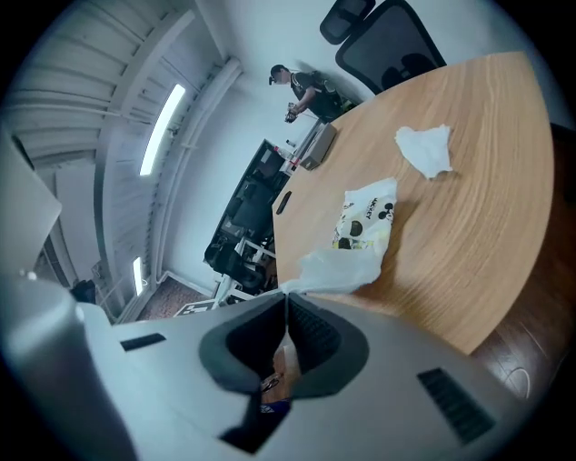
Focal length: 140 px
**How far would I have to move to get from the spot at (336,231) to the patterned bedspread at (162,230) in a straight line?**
not in the image

